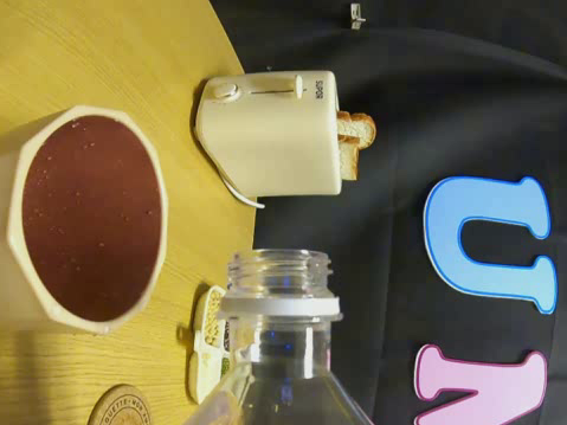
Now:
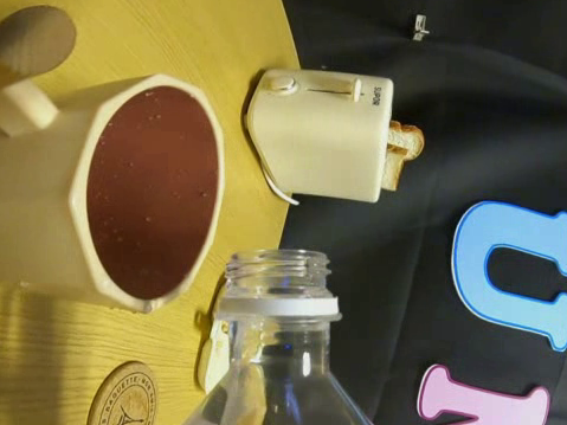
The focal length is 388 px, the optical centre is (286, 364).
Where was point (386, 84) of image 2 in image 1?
[327, 77]
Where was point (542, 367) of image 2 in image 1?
[533, 332]
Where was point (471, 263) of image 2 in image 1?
[445, 240]
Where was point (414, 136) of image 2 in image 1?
[365, 124]
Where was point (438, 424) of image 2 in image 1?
[439, 403]
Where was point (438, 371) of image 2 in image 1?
[430, 351]
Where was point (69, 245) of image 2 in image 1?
[17, 281]
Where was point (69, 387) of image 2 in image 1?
[60, 417]
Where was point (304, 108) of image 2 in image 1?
[250, 111]
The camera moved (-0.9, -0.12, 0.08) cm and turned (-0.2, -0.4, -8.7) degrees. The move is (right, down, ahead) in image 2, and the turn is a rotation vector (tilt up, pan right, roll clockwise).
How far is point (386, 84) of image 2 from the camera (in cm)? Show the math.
Match in image 1: (327, 77)
Lens distortion: too large to triangulate
Depth ≈ 29.4 cm
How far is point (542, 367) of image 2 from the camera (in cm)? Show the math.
Match in image 1: (533, 332)
Lens distortion: too large to triangulate
Depth ≈ 64.3 cm
